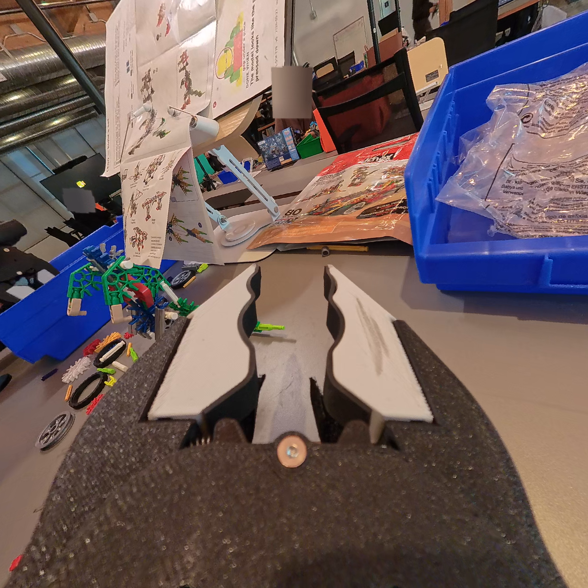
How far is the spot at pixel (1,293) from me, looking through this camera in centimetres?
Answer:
37.2 cm
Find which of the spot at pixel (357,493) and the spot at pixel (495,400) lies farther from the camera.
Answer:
The spot at pixel (495,400)
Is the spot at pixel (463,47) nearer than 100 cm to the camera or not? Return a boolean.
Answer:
False
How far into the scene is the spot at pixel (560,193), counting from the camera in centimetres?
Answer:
16.3 cm
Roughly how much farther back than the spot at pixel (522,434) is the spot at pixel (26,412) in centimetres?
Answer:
20.6 cm
